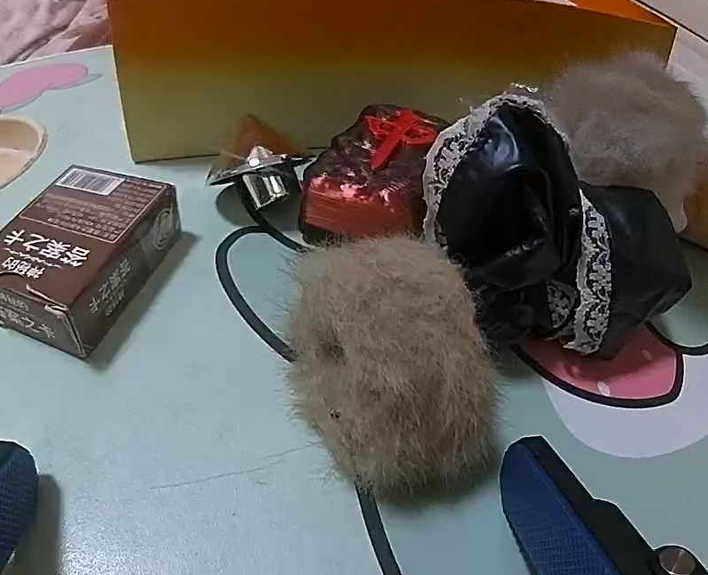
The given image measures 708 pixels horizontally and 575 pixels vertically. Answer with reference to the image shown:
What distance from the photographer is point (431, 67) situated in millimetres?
189

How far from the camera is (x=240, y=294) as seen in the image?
15.1 cm

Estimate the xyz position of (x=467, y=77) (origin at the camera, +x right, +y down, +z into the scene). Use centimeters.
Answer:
(4.5, -7.9, 19.5)

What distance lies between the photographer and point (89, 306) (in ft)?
0.402

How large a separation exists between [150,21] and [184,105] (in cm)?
3.3

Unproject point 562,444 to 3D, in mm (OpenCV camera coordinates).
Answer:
(53, 38, 126)

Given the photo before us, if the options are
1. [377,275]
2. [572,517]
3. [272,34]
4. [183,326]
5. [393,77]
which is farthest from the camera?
[393,77]

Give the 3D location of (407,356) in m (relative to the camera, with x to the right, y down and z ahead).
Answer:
(0.010, 0.012, 0.096)

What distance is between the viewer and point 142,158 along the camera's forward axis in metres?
0.191

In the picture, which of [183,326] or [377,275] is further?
[183,326]

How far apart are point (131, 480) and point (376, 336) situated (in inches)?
2.47

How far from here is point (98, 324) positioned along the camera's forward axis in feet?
0.423

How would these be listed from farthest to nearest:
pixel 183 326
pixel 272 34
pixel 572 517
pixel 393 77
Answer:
1. pixel 393 77
2. pixel 272 34
3. pixel 183 326
4. pixel 572 517

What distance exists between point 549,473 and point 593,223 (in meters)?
0.059

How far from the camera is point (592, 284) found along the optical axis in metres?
0.122

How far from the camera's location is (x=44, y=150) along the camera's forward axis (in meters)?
0.197

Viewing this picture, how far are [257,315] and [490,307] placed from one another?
2.43 inches

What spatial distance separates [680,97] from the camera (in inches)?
5.70

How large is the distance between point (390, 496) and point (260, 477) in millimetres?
29

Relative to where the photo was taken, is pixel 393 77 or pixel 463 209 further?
pixel 393 77

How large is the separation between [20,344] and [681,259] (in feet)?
0.595

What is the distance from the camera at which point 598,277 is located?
0.397ft

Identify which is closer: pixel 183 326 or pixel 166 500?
pixel 166 500
